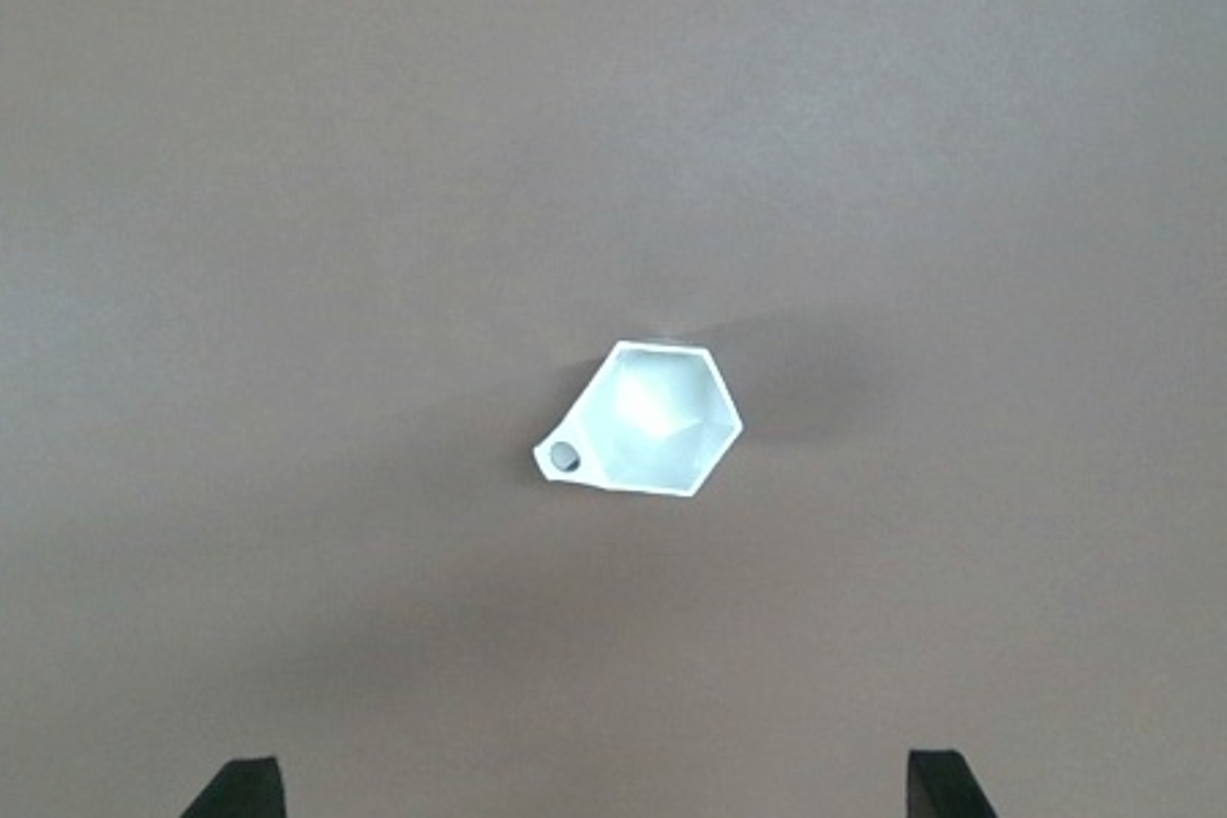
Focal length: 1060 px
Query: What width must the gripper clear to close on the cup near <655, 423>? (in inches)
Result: 3.3
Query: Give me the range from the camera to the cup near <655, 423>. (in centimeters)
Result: 61.0
